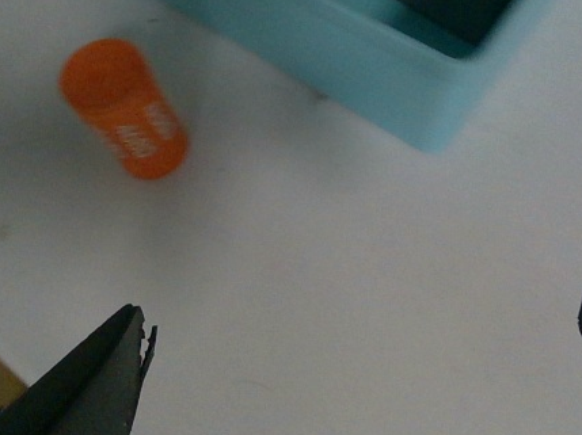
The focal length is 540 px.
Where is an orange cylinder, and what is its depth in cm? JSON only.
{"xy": [110, 87], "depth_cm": 27.2}
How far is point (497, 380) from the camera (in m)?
0.273
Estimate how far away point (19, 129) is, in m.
0.363
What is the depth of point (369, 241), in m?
0.308
